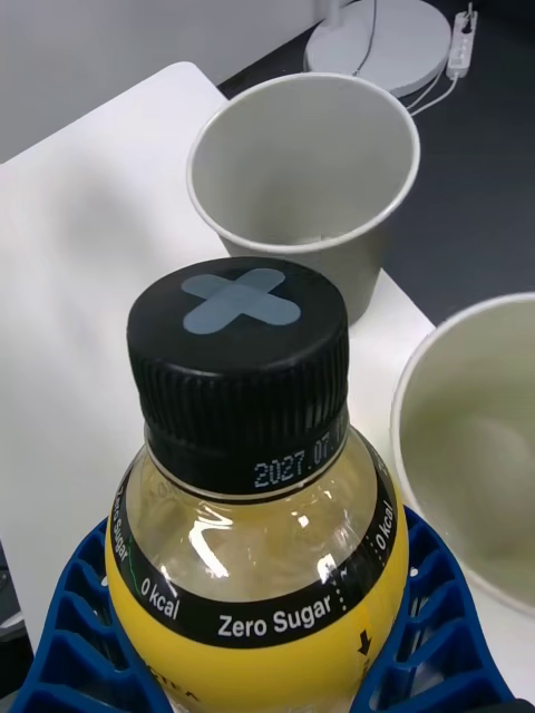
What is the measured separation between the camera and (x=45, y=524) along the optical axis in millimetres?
538

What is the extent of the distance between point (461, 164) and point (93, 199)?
1.339 metres

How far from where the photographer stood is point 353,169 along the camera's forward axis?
498mm

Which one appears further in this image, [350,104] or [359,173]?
[359,173]

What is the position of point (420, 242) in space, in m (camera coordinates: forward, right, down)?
(1.447, 0.521, -0.392)

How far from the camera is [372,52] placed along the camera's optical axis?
68.61 inches

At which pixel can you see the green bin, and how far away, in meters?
[480, 446], 0.480 meters

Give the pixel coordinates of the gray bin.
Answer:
[302,168]

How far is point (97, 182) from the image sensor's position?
75.4 centimetres

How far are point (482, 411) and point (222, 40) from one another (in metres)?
1.879

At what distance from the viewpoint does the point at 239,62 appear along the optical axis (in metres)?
1.860

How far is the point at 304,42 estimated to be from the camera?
1.927 m

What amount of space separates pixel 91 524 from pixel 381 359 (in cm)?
40.9

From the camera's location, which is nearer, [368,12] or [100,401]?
[100,401]

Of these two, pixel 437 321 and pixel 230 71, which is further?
pixel 230 71

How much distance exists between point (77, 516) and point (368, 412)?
0.377 meters

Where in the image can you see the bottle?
(251, 468)

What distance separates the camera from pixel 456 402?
1.485 feet

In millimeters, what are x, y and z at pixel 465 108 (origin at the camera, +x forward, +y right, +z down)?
(1625, 758, -946)

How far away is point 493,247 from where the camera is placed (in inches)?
54.84
